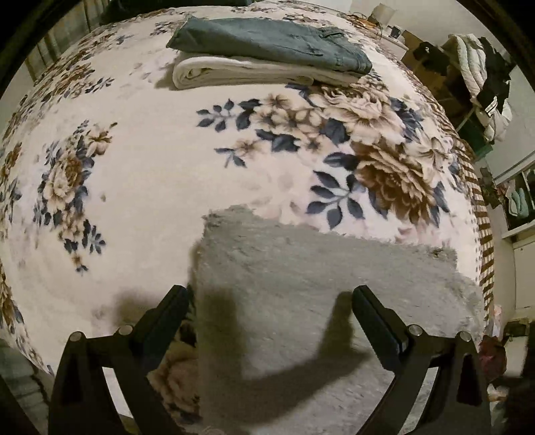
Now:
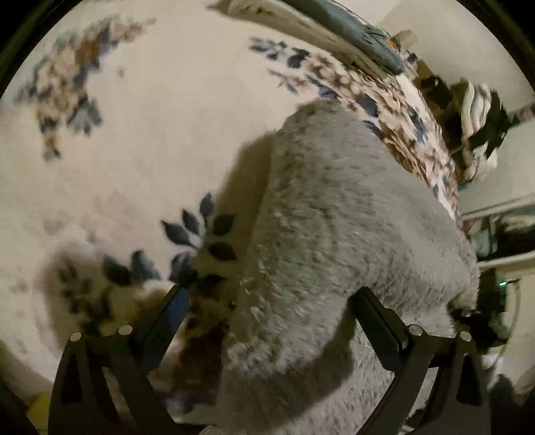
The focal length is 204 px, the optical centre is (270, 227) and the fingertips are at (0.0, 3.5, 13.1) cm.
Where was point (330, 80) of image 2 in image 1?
[285, 123]
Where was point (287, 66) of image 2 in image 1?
[236, 129]
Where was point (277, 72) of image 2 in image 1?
[224, 148]
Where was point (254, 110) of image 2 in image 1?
[207, 204]
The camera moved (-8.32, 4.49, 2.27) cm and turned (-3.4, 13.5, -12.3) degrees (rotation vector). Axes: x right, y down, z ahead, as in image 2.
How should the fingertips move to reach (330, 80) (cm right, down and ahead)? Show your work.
Match in image 1: (285, 123)
Lens distortion: too large to triangulate
Depth by eye ~ 20.3 cm
Right of the camera ~ 7.7 cm
Down from the camera ~ -18.8 cm
From the fingertips = (right, down, depth) - fingertips = (7.7, -18.8, 20.3) - (0.0, 3.5, 13.1) = (7.7, -22.3, 7.2) cm
Would the fingertips close on that exact spot? no
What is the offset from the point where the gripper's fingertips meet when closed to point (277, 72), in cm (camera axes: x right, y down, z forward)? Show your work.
Match in image 1: (224, 148)
Lens distortion: noticeable, but triangulation still works here
Corrected for the turn = (224, 148) rotated by (3.4, -13.5, 12.3) degrees = (190, 113)
Shift in x = 190 - 277 = -87 px
Pixels from centre = 190 - 270 = -80 px
Depth = (focal length * move right - pixels from centre * move ahead) / shift = (204 * (-8.32) - (-80) * 2.27) / (-87) = (-1697.28 - (-181.6)) / (-87) = -1515.68 / (-87) = 17.4 cm
Right of the camera ~ 0.8 cm
Down from the camera ~ -16.7 cm
From the fingertips = (right, down, depth) - fingertips = (0.8, -16.7, 17.4) - (0.0, 3.5, 13.1) = (0.8, -20.2, 4.3) cm
Would the fingertips close on that exact spot? no
